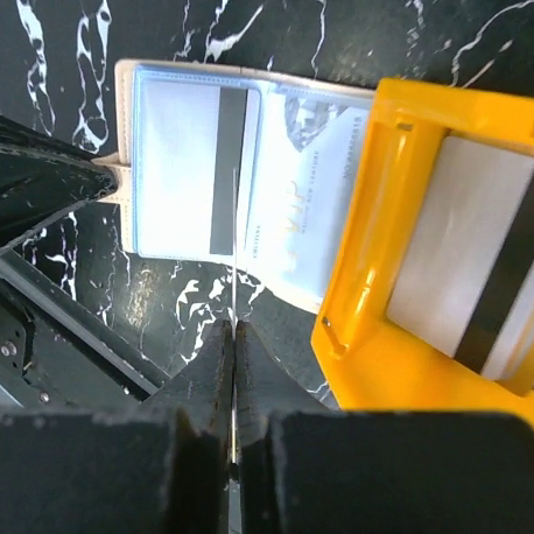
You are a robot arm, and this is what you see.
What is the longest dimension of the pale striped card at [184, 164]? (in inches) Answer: 3.7 inches
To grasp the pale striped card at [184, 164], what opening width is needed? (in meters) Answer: 0.054 meters
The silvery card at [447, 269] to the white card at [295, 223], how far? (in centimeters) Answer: 6.9 centimeters
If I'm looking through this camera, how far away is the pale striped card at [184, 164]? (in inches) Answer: 9.1 inches
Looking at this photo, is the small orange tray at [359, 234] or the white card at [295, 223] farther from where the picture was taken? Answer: the white card
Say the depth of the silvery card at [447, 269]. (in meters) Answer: 0.187 meters
